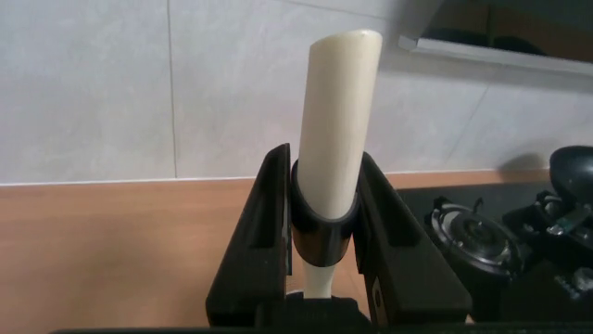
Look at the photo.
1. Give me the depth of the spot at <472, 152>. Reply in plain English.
88.8 centimeters from the camera.
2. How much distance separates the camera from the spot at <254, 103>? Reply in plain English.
About 63.8 centimeters.
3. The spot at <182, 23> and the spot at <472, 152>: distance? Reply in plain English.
It comes to 83.5 centimeters.
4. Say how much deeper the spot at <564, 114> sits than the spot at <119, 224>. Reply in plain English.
Roughly 36.7 centimeters.
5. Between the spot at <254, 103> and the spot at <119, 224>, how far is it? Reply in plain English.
Roughly 34.8 centimeters in a straight line.
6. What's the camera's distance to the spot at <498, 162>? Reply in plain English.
The depth is 97.1 centimeters.
